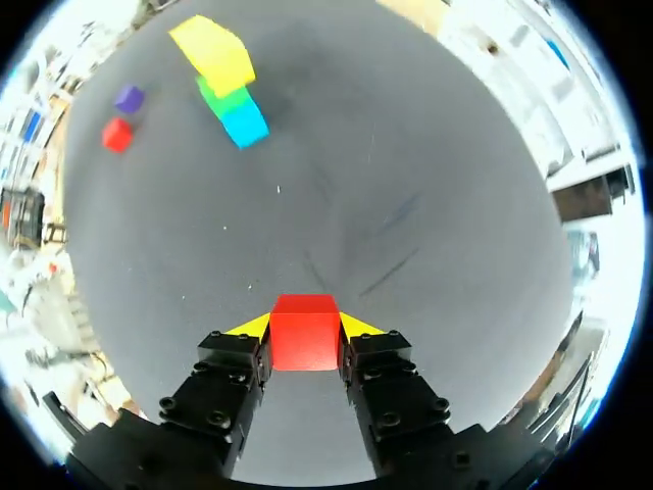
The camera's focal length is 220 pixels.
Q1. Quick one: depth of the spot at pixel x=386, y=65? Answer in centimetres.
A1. 17.3 cm or so.

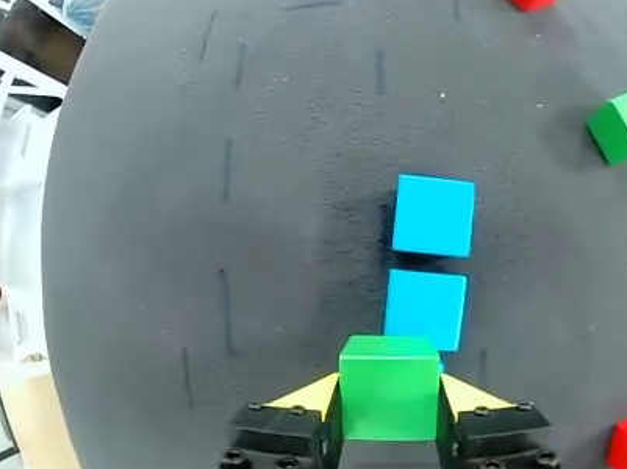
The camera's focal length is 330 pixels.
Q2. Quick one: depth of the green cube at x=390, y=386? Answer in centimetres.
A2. 9.3 cm or so.

